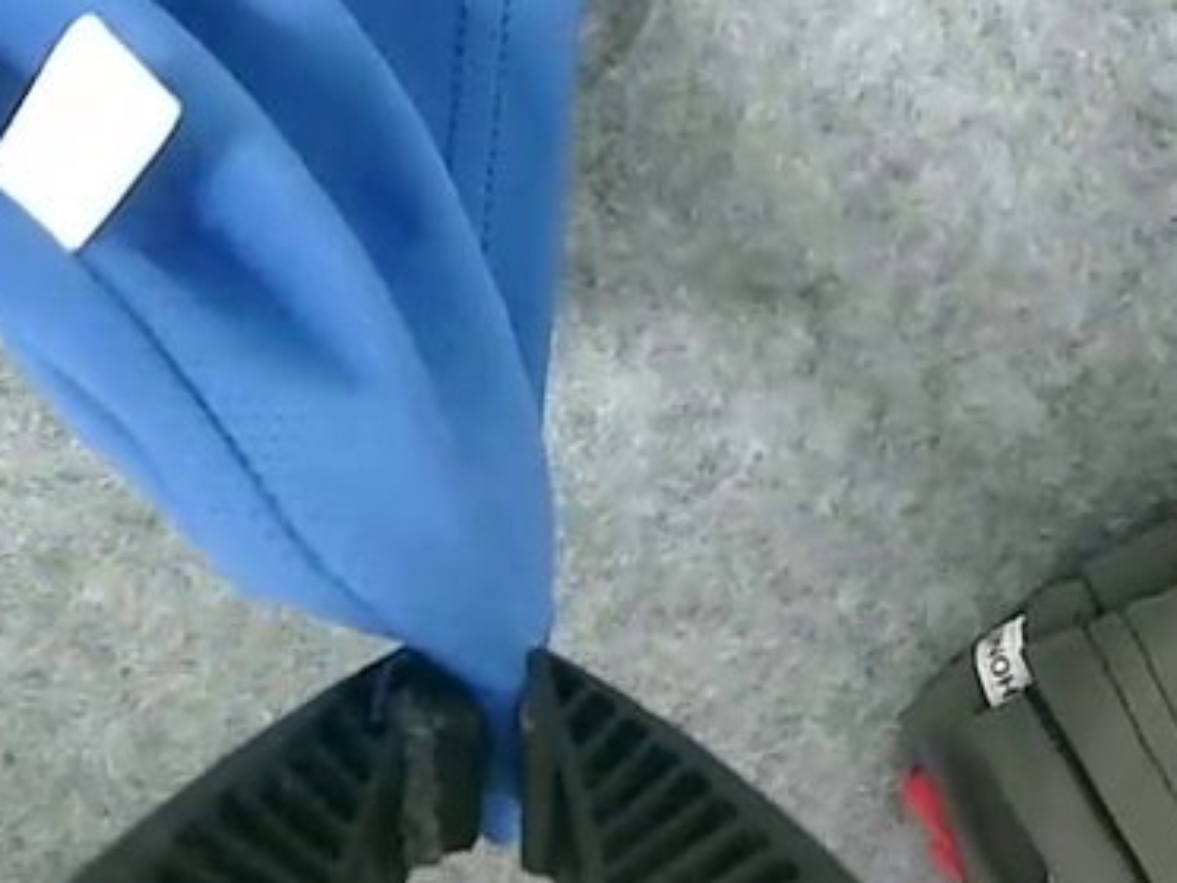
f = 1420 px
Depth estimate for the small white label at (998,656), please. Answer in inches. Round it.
Roughly 10 in.
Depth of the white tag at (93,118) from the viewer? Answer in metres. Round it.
Roughly 0.16 m.
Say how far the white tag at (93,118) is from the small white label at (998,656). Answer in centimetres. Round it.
About 17 cm.
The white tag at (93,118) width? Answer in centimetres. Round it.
Best guess: 2 cm.
